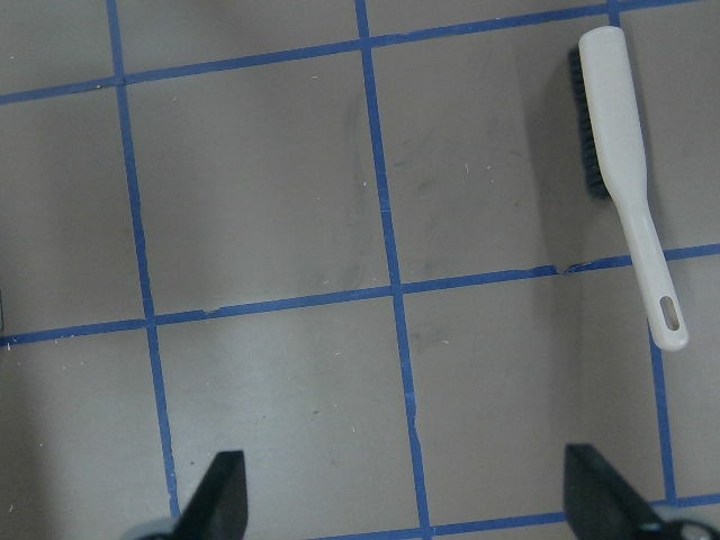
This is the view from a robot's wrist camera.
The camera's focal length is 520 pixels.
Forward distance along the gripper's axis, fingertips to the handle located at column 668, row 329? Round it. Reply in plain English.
About 25 centimeters, forward only.
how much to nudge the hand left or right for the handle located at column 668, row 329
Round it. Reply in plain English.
Approximately 23 centimeters to the right.
